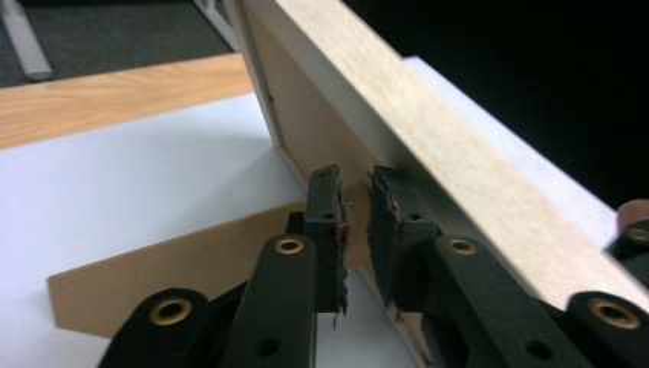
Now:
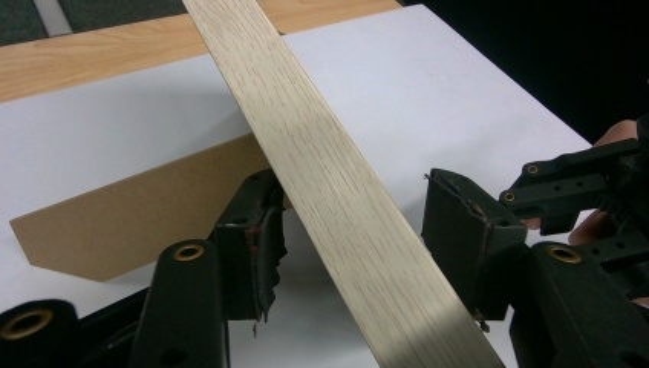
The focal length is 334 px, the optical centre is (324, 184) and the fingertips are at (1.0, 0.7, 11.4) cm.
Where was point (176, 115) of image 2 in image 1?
[203, 161]
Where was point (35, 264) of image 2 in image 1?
[62, 326]
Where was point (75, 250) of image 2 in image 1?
[116, 309]
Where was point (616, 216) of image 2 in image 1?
out of view
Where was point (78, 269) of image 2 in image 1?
[114, 328]
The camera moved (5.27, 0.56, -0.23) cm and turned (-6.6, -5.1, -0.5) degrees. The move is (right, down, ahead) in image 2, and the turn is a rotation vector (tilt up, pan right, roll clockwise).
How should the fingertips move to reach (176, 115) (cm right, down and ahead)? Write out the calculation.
In image 1: (203, 161)
Lens distortion: small
With the camera's turn undone = (203, 161) rotated by (6.6, 5.1, 0.5) degrees = (235, 122)
Disparity in x = 235 − 176 = 59 px
Pixels from centre = 235 − 324 = -89 px
Depth = (focal length × move right − pixels from centre × move ahead) / disparity = (334 × 5.27 − (-89) × (-0.23)) / 59 = (1760.18 − 20.47) / 59 = 1739.71 / 59 = 29.5 cm
Right of the camera = (x − centre x) × depth / focal length = (176 − 324) × 29.5 / 334 = -13.1 cm
Down from the camera = (y − centre y) × depth / focal length = (115 − 184) × 29.5 / 334 = -6.1 cm
From the fingertips = (right, down, depth) − fingertips = (-13.1, -6.1, 29.5) − (1.0, 0.7, 11.4) = (-14.1, -6.8, 18.1) cm
Between the fingers? no
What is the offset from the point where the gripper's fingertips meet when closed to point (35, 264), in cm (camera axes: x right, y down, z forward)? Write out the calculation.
In image 1: (62, 326)
Lens distortion: small
With the camera's turn undone = (62, 326) rotated by (6.6, 5.1, 0.5) degrees = (115, 274)
Disparity in x = 115 − 35 = 80 px
Pixels from centre = 115 − 324 = -209 px
Depth = (focal length × move right − pixels from centre × move ahead) / disparity = (334 × 5.27 − (-209) × (-0.23)) / 80 = (1760.18 − 48.07) / 80 = 1712.11 / 80 = 21.4 cm
Right of the camera ≈ -18.7 cm
Down from the camera ≈ 5.2 cm
From the fingertips = (right, down, depth) − fingertips = (-18.7, 5.2, 21.4) − (1.0, 0.7, 11.4) = (-19.7, 4.5, 10.0) cm
Between the fingers? no
